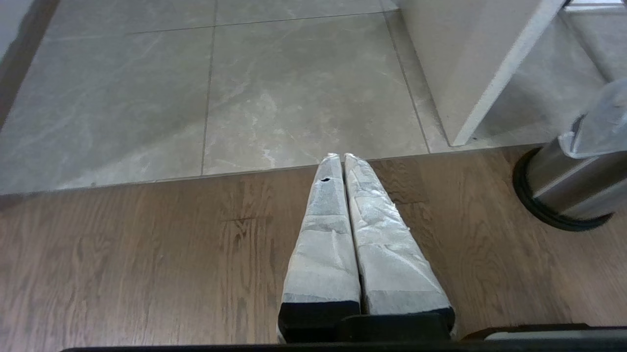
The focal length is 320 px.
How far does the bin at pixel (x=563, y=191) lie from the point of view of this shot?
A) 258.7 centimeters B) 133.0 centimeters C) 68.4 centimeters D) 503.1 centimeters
C) 68.4 centimeters
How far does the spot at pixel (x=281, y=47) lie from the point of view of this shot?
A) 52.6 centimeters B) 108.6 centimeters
B) 108.6 centimeters
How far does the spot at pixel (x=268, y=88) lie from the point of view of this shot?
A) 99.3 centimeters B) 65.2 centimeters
A) 99.3 centimeters
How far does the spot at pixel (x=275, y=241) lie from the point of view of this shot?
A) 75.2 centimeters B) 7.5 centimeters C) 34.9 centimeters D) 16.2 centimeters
A) 75.2 centimeters
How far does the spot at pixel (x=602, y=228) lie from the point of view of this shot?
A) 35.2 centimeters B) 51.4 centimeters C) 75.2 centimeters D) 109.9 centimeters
C) 75.2 centimeters
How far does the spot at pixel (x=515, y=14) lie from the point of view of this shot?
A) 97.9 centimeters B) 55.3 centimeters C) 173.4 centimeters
B) 55.3 centimeters
